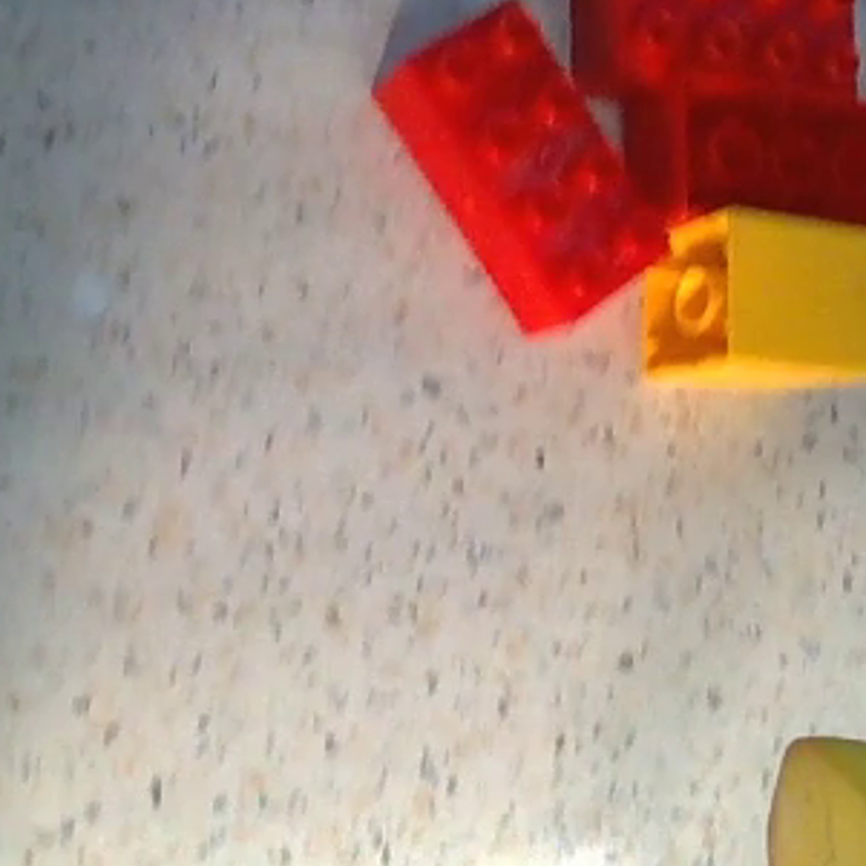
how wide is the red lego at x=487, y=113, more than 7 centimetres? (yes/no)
No.
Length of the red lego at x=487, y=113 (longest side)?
6.0 centimetres.
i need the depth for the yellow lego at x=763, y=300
22.6 centimetres.
